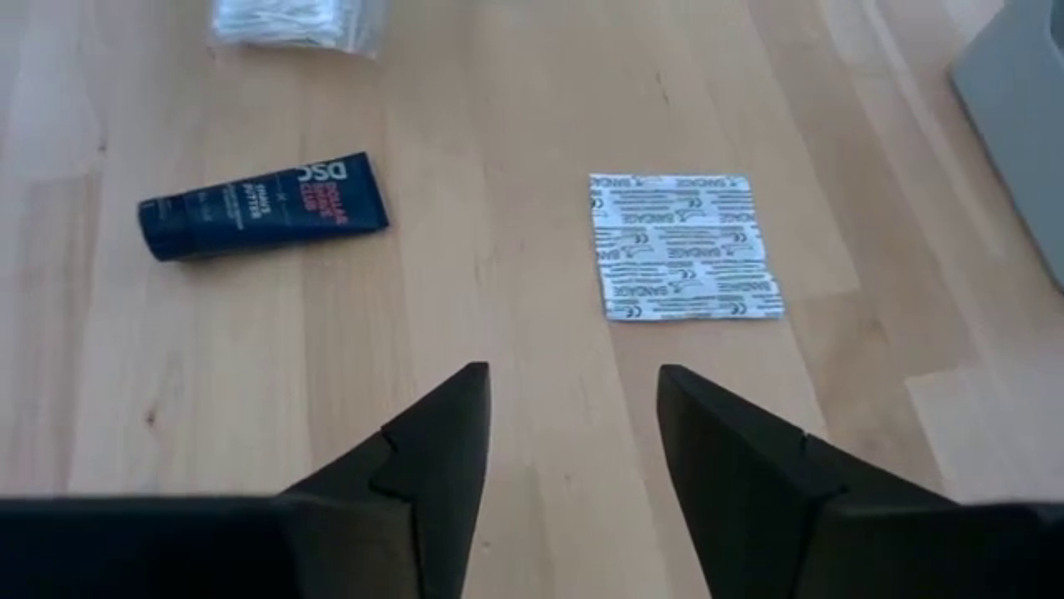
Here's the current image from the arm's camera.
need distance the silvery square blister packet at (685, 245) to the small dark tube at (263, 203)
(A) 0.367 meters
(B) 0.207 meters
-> (B)
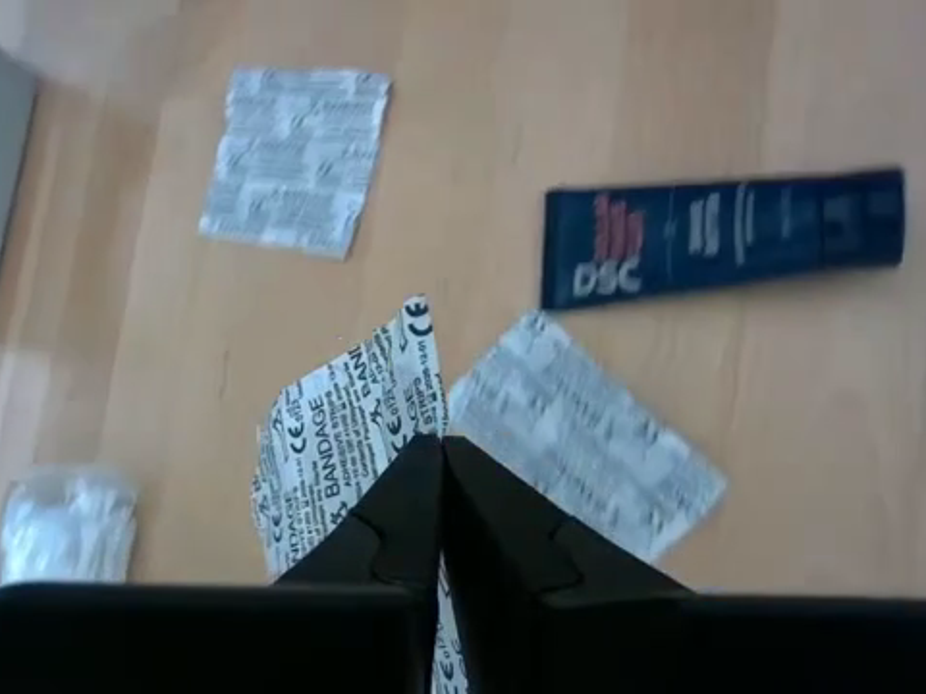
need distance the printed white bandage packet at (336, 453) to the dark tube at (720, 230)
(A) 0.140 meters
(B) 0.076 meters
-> (A)
